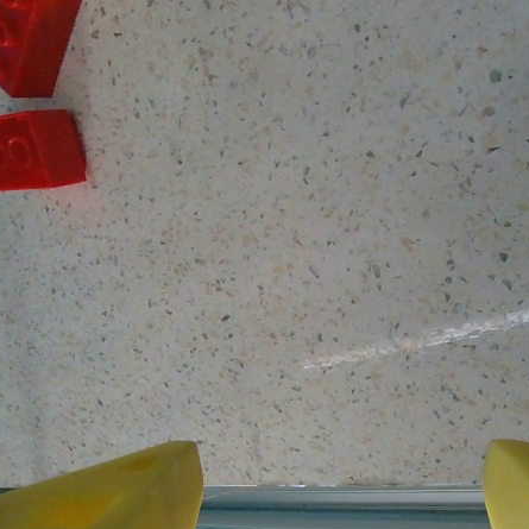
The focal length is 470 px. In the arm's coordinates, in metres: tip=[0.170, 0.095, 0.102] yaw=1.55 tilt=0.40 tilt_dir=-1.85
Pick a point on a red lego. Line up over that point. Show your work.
Red lego: at (14, 38)
Spot straight below the gripper: (435, 299)
Gap right in the image ≈ -0.164 m
Gap up in the image ≈ 0.096 m
Image right, in the arm's axes = (cos(yaw), sin(yaw)) = (cos(1.55), sin(1.55)) = (0.021, 1.000)
Image up, in the arm's axes = (-sin(yaw), cos(yaw)) = (-1.000, 0.021)
Move = gap right × image right + gap up × image up = -0.164 × (0.021, 1.000) + 0.096 × (-1.000, 0.021) = (-0.099, -0.162) m
Target = tip + move = (0.170, 0.095) + (-0.099, -0.162) = (0.071, -0.067) m
Length of the move = √((-0.099)² + (-0.162)²) = 0.190 m
Already lined up (within 0.02 m)? 0.190 ≥ 0.02, so no
